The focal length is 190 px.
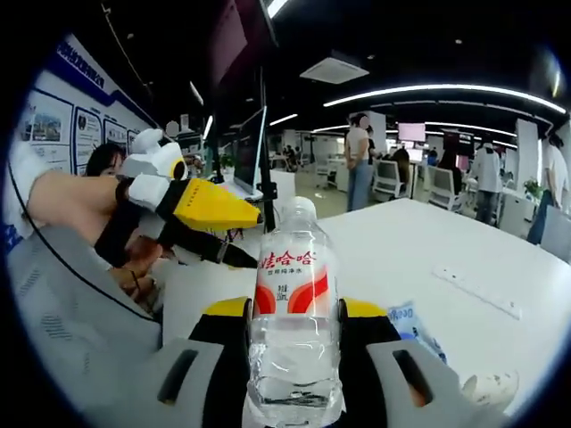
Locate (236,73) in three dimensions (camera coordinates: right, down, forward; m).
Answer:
(-0.198, -0.501, 0.492)

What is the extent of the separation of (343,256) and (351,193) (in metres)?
2.515

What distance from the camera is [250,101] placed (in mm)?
4331

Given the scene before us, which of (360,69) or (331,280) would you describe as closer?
(331,280)

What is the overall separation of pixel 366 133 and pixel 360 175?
0.646 meters

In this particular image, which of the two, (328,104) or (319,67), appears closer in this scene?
(319,67)

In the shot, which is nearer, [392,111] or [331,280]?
[331,280]

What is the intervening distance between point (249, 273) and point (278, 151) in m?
5.580

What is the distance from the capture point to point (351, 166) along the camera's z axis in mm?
2633

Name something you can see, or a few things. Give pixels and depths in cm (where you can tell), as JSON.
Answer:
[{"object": "monitor", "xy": [250, 152], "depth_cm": 53.2}, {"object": "long white strip", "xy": [476, 290]}, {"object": "packet", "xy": [410, 326], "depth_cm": 22.2}, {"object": "clear water bottle", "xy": [294, 330]}]

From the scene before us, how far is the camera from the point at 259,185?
0.671 metres

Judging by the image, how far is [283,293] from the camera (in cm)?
9.1

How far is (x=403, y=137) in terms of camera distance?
9.224 ft

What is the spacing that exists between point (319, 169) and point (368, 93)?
249.5 cm

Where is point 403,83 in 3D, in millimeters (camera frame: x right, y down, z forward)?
(2455, -2993, 2861)

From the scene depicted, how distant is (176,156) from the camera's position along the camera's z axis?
0.557 feet

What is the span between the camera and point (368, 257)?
45.5 centimetres

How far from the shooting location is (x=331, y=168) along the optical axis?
180.72 inches
